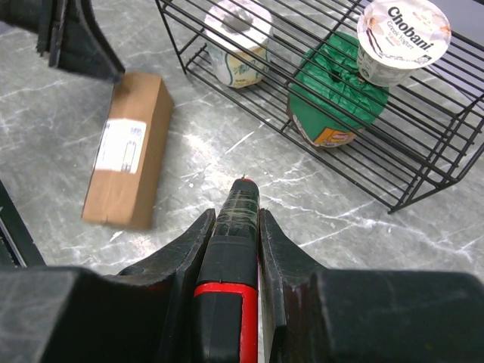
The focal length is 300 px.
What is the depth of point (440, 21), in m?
0.31
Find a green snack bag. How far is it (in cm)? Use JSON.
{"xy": [320, 130], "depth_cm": 40.8}
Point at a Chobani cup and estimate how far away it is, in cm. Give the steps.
Position in the image: (404, 34)
Edges: (360, 43), (449, 43)
Size in pixels = 449 − 360 = 89 px
True size ≈ 9.0 cm
Depth = focal length × true size / size in pixels = 300 × 9.0 / 89 = 30.3 cm
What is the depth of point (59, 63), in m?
0.38
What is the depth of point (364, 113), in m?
0.37
